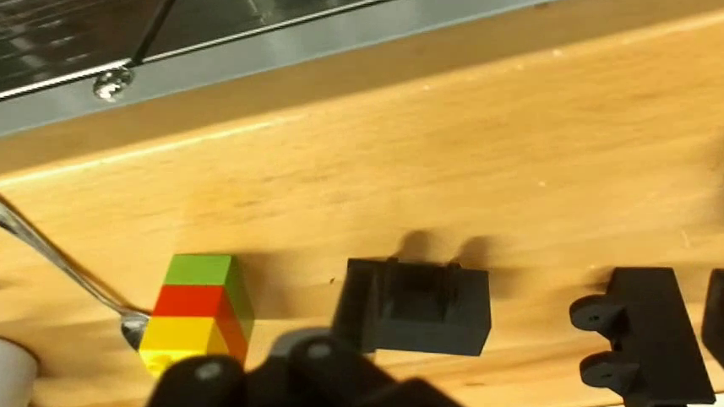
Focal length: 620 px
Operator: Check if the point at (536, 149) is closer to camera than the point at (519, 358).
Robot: yes
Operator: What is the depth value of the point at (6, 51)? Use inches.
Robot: 16.5in
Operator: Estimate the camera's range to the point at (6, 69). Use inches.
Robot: 15.7in
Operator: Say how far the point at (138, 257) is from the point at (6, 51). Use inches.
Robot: 7.1in
